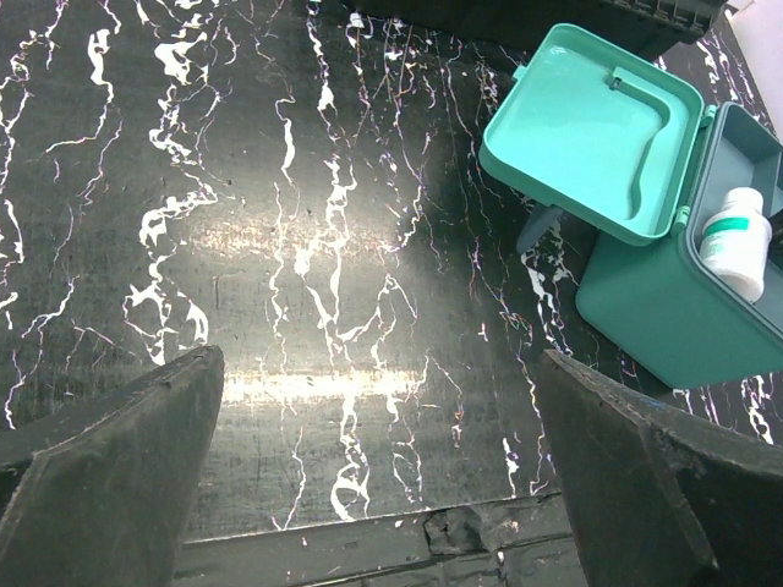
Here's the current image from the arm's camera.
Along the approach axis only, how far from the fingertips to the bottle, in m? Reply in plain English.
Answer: Still 0.207 m.
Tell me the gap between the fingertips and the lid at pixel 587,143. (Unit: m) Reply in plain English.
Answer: About 0.384 m straight-line.
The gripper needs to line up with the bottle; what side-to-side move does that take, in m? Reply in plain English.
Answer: Looks like 0.265 m to the right.
